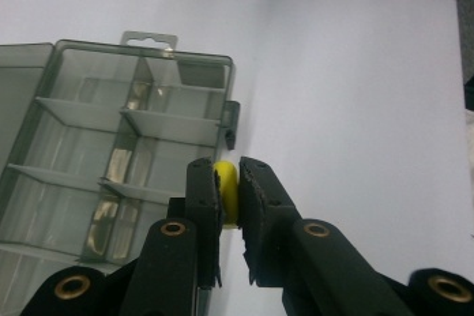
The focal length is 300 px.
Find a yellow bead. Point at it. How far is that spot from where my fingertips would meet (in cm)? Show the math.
Where the fingertips would meet: at (225, 183), depth: about 11.4 cm
Yellow bead: at (225, 187), depth: about 9.2 cm
Forward = object depth - fingertip depth = 9.2 - 11.4 = -2.2 cm
Right of the fingertips: about -0.2 cm
Down from the fingertips: about 0.0 cm
Distance = sqrt(forward^2 + right^2 + down^2) = sqrt((-2.2)^2 + (-0.2)^2 + 0.0^2) = 2.2 cm
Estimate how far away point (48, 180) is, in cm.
21.0
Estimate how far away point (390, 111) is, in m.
0.22
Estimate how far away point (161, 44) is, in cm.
21.7
